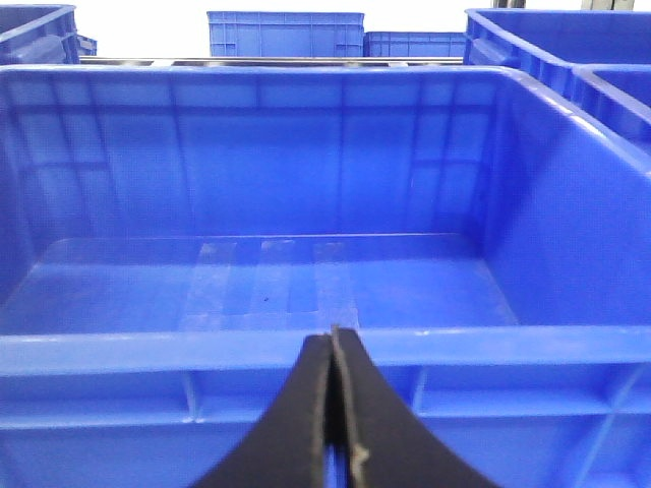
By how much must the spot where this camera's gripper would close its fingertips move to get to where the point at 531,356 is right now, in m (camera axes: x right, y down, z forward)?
(0.061, 0.005, 0.035)

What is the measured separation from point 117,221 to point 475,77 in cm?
33.0

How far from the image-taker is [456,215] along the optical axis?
460 mm

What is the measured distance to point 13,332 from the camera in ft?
1.177

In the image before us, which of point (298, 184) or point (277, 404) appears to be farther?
point (298, 184)

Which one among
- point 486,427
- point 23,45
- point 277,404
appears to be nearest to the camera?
point 277,404

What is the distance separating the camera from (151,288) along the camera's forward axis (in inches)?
15.89

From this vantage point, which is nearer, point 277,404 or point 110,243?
point 277,404

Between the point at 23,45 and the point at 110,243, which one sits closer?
the point at 110,243

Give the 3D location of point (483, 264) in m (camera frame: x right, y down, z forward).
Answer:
(0.133, 0.027, 0.431)

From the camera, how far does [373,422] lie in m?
0.077

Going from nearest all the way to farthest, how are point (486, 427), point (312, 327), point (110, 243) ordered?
point (486, 427) → point (312, 327) → point (110, 243)

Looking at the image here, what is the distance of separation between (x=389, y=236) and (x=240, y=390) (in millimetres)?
315

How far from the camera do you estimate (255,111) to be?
401 mm

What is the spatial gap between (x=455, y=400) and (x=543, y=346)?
3.8 centimetres

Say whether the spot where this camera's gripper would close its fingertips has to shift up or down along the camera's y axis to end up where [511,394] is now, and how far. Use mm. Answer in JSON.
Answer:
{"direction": "down", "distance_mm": 25}

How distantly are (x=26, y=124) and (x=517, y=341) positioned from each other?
15.92 inches

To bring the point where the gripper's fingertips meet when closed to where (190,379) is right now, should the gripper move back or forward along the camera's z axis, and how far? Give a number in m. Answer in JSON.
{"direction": "forward", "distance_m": 0.040}

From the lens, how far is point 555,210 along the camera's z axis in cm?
32.2

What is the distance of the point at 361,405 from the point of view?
0.082 m

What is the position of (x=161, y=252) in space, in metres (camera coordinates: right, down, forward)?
(-0.149, 0.017, 0.442)

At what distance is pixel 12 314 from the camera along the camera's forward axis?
0.373 metres

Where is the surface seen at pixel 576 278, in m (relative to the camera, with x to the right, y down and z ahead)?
(0.146, 0.026, 0.298)

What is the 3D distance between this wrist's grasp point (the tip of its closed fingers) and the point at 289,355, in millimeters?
31

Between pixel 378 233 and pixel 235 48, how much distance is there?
2.673 feet

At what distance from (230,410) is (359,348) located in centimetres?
8.5

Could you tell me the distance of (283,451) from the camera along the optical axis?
0.229 ft
